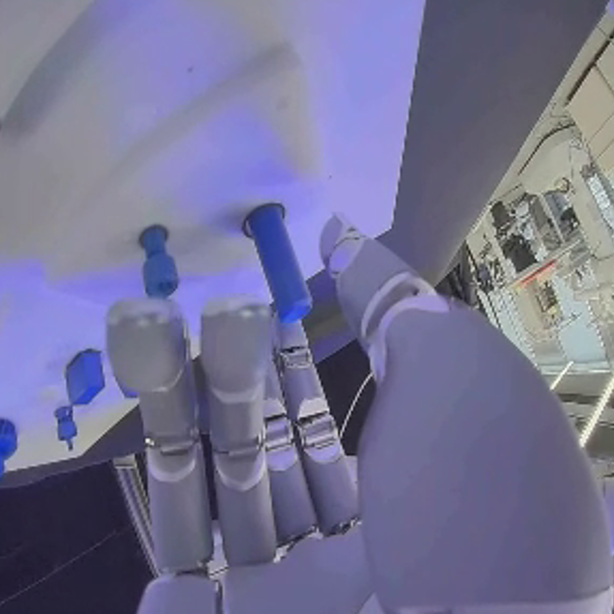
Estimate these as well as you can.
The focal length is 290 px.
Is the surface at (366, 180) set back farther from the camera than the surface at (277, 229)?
Yes.

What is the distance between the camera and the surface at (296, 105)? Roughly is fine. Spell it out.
Ten centimetres.

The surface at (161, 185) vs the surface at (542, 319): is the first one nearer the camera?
Yes.

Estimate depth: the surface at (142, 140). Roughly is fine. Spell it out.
Eight centimetres.

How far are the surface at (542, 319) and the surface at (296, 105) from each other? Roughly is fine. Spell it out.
Three hundred fifty-nine centimetres.

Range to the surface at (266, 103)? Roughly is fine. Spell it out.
Ten centimetres.

